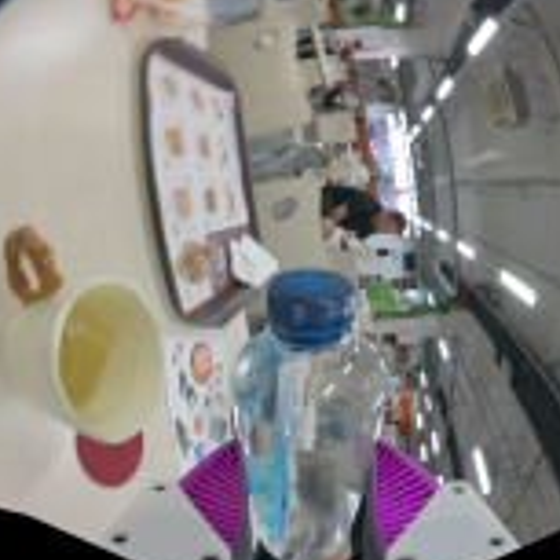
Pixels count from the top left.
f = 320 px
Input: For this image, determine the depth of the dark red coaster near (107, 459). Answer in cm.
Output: Close to 23.0 cm.
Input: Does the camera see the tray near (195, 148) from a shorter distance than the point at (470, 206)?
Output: Yep.
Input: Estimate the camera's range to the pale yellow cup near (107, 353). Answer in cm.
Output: About 20.1 cm from the camera.
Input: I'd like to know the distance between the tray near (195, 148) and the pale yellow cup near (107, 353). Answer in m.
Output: Around 0.337 m.
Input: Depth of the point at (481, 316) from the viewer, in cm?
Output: Close to 495.1 cm.
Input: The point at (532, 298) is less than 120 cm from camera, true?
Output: Nope.
